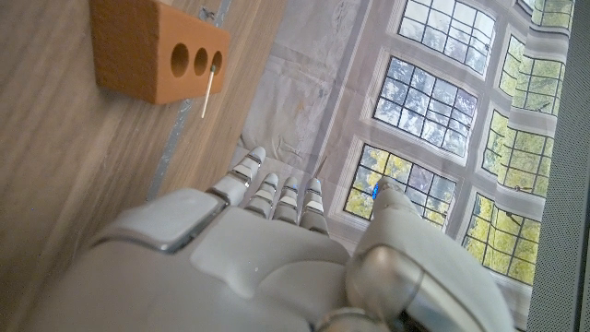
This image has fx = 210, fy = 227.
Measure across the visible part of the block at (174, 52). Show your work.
Actual size ~ 10.3 cm
Opposite edges: (93, 52), (228, 52)
Size in pixels = 228 - 93 = 135 px
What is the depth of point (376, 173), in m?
0.51
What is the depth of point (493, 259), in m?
0.59
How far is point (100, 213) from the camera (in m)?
0.16
